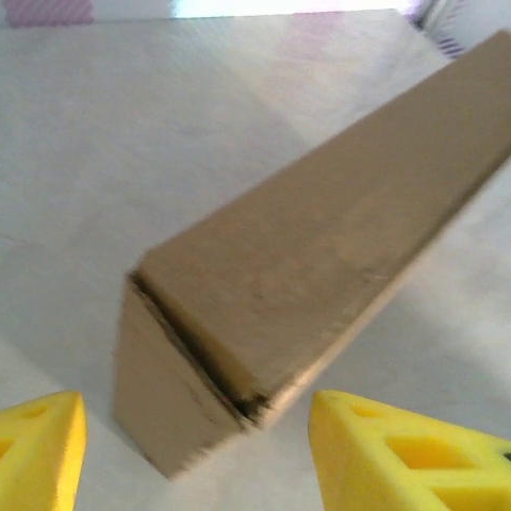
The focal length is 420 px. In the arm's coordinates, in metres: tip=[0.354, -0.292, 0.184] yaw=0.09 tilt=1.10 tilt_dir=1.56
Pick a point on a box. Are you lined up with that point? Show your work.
Box: at (284, 276)
Spot straight below the gripper: (136, 498)
Gap right in the image ~ 0.024 m
Gap up in the image ~ 0.038 m
Image right, in the arm's axes = (cos(yaw), sin(yaw)) = (cos(0.09), sin(0.09)) = (0.996, 0.090)
Image up, in the arm's axes = (-sin(yaw), cos(yaw)) = (-0.090, 0.996)
Move = gap right * image right + gap up * image up = 0.024 * (0.996, 0.090) + 0.038 * (-0.090, 0.996) = (0.020, 0.040) m
New position = tip + move = (0.354, -0.292) + (0.020, 0.040) = (0.374, -0.252) m
Length of the move = sqrt(0.020**2 + 0.040**2) = 0.045 m
Lined up (within 0.02 m)? 0.045 >= 0.02, so no
